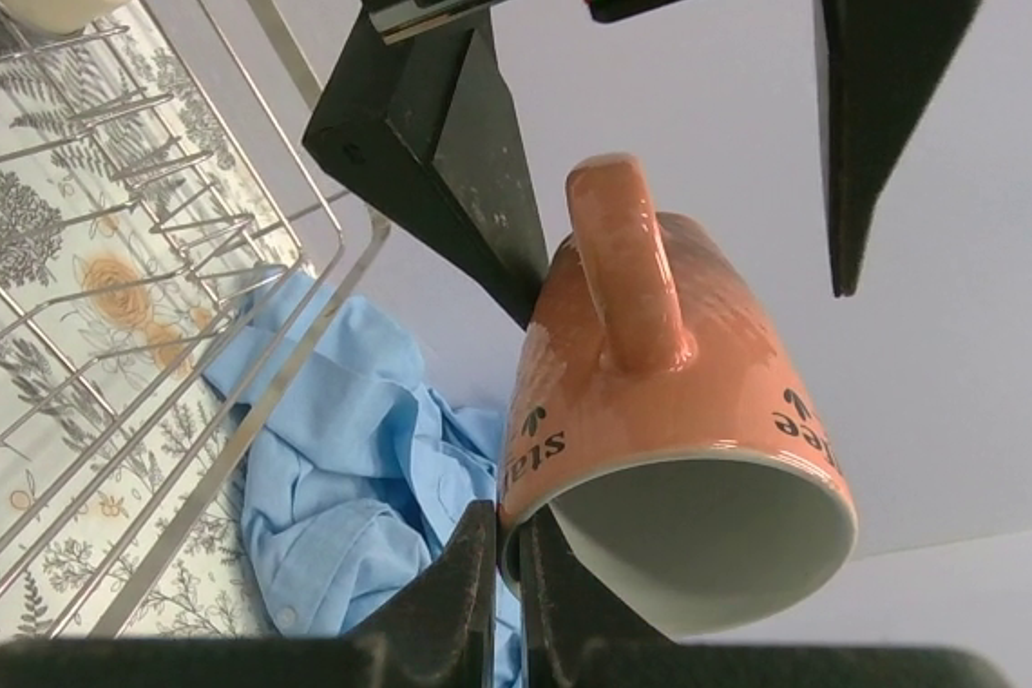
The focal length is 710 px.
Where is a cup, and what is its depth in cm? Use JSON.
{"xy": [670, 439], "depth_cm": 11.4}
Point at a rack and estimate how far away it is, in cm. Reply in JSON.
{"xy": [114, 239], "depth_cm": 38.4}
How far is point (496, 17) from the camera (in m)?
0.468
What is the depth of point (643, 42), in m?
0.466
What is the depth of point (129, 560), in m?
0.340
